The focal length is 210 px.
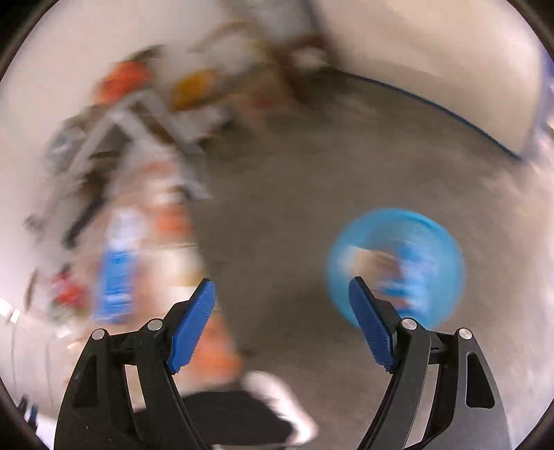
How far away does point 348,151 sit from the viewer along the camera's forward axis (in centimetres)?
80.2

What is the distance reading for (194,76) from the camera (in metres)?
1.41

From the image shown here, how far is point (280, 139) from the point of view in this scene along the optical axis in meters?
1.04

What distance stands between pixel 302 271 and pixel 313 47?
1119mm

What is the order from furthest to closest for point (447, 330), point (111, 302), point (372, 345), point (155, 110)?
point (155, 110) > point (447, 330) > point (111, 302) > point (372, 345)

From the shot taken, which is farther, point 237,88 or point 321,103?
point 321,103

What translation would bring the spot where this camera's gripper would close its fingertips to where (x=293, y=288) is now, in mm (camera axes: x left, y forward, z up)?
(-31, 497, -148)

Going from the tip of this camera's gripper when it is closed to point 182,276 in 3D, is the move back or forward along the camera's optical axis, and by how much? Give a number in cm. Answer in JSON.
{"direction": "forward", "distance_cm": 10.7}

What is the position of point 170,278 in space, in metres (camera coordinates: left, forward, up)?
(0.137, 0.228, -0.061)

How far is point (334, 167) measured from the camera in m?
0.79

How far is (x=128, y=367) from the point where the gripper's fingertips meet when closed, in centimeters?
22.6

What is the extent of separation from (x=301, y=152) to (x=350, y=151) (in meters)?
0.23

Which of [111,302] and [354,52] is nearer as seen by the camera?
[111,302]

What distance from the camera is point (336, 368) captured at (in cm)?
45.9

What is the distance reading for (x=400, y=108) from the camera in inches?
31.57

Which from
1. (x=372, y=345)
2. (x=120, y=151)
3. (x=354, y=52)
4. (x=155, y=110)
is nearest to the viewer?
(x=372, y=345)

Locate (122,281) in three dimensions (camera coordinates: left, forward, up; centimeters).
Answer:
(22.8, 23.0, -7.6)

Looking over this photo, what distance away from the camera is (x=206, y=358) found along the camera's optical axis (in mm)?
176

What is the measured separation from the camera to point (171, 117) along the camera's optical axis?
4.286 feet

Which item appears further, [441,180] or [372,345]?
[441,180]

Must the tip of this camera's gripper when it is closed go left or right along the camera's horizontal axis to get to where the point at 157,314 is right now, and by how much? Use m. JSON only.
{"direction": "left", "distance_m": 0.140}

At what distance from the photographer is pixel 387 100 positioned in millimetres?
866

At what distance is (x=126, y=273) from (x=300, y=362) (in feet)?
1.60

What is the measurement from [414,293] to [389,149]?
0.61 metres

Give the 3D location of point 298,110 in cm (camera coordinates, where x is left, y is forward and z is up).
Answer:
(-9.1, 112.3, 69.8)

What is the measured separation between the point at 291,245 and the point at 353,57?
118.4 cm

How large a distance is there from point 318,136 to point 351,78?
2.157 feet
